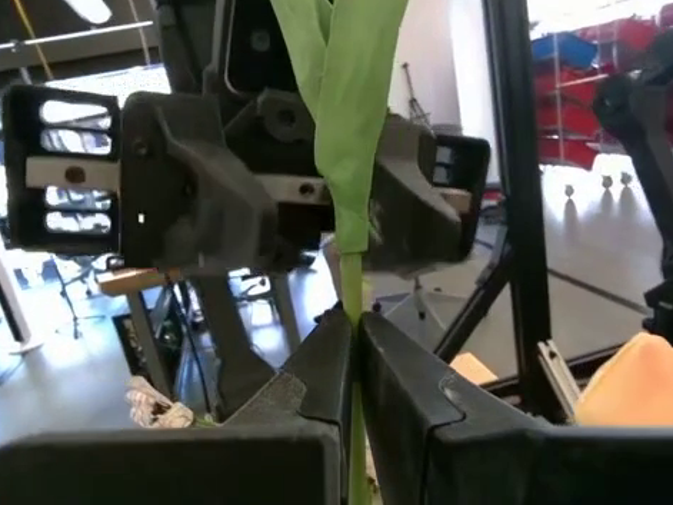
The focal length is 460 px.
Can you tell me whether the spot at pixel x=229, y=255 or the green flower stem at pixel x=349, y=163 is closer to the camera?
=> The green flower stem at pixel x=349, y=163
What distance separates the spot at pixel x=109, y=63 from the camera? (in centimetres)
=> Roughly 363.0 cm
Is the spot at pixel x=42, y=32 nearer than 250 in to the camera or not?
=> Yes
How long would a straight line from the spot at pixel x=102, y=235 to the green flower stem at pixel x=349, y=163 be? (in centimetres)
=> Roughly 10.3 cm
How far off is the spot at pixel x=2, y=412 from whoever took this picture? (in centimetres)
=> Roughly 251.4 cm
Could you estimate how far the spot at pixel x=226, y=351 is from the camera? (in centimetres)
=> Roughly 51.9 cm
